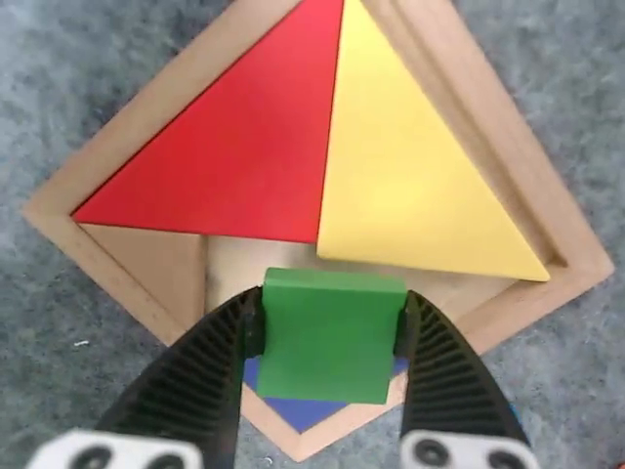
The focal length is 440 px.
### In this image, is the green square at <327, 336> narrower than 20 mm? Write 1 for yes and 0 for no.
0

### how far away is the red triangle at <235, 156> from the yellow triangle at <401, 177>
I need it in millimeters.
45 mm.

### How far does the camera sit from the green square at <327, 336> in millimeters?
114 mm.

